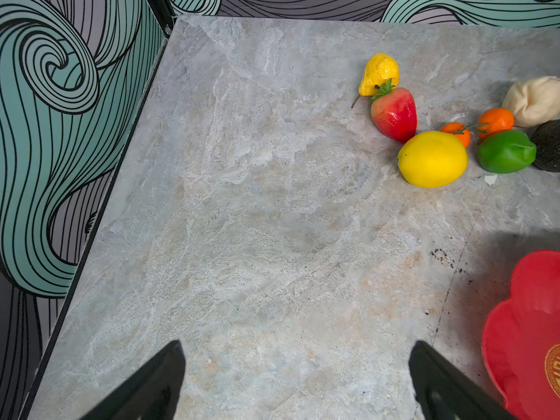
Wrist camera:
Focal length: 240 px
1. Which direction, left or right, would the lemon at <432, 155> travel in this view if relocated farther from the gripper on the same side?
A. left
B. right
B. right
2. Which side of the lemon at <432, 155> do I nudge, right or left, so it ends up closer to the middle of the image?
A. left
B. right
B. right
